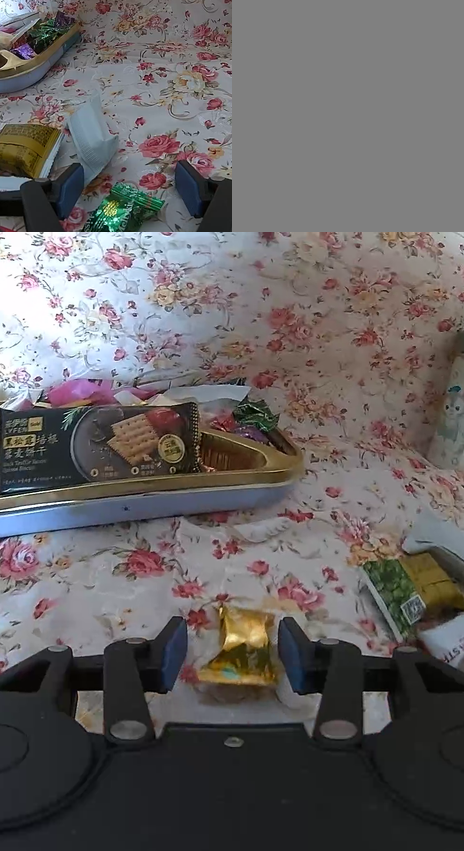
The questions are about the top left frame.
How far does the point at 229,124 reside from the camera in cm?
19.1

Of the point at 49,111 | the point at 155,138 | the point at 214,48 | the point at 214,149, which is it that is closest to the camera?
the point at 214,149

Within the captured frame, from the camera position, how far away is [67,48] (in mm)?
362

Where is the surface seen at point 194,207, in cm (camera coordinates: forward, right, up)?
(9.3, 3.0, -3.5)

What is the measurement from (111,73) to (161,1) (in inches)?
6.45

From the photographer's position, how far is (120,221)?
0.13m

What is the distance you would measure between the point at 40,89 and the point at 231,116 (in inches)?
7.98

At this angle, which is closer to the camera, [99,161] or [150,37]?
[99,161]

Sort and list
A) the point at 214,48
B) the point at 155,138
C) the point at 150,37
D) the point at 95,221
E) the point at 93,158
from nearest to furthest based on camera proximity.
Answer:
1. the point at 95,221
2. the point at 93,158
3. the point at 155,138
4. the point at 214,48
5. the point at 150,37

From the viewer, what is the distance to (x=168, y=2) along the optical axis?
1.193ft

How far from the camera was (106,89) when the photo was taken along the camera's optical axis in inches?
10.43

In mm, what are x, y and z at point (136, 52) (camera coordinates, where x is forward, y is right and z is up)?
(327, 25, 80)

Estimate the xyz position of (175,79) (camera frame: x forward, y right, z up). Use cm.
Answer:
(25.4, 5.9, 3.6)

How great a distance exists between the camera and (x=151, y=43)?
0.36 meters

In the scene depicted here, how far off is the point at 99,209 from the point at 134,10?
1.104 feet

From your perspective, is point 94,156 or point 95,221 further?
point 94,156

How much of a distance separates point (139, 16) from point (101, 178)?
30.2 centimetres

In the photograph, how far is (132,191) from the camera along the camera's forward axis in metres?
0.15

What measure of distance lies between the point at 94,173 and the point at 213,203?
0.09m

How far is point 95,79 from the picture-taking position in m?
0.28

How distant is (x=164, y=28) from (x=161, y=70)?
0.460 ft

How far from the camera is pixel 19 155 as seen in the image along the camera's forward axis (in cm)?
17.3

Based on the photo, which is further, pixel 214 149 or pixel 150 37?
pixel 150 37
